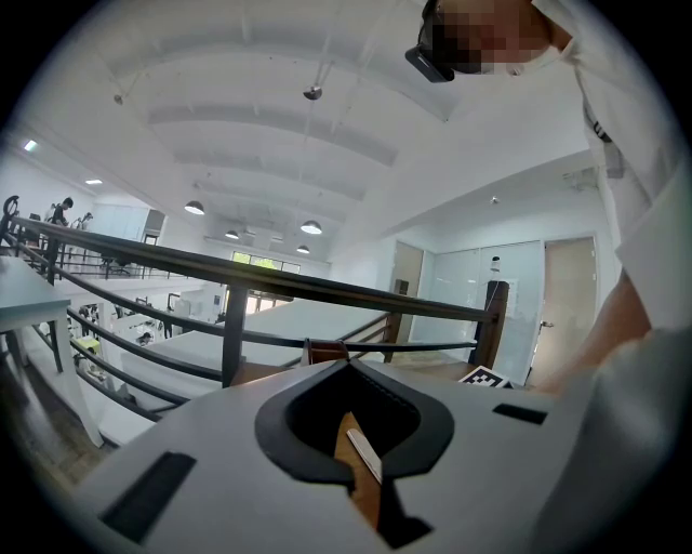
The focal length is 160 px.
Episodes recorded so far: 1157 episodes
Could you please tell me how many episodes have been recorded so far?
So far, 1157 episodes have been recorded.

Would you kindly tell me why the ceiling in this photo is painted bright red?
The ceiling isn't red; it is white.

Nearer to camera: the dark railing at (271, 285), or the spot at (319, 358)?
The spot at (319, 358), it seems.

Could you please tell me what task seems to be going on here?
Handling something at a tabletop

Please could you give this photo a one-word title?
Mezzanine

